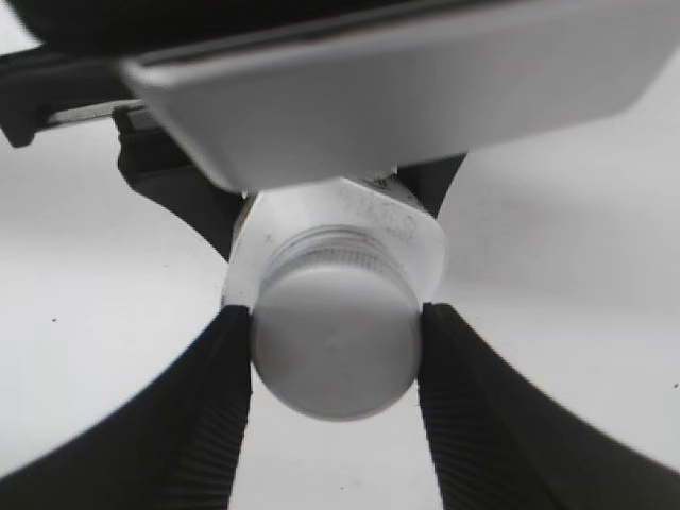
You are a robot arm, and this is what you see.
Measured from the camera, the farther of point x=96, y=378 and point x=318, y=322 is point x=96, y=378.
Measured from the camera, the farther of point x=53, y=221 and point x=196, y=176 is point x=53, y=221.
The depth of point x=487, y=213 is 25.4 cm.
From where the picture was taken, point x=563, y=207 is about 25.7 cm away.
Measured in 3D, the distance from point x=53, y=357 to point x=487, y=213 is 22.0 cm.
The range from the camera to point x=53, y=357 is 25.2 cm.
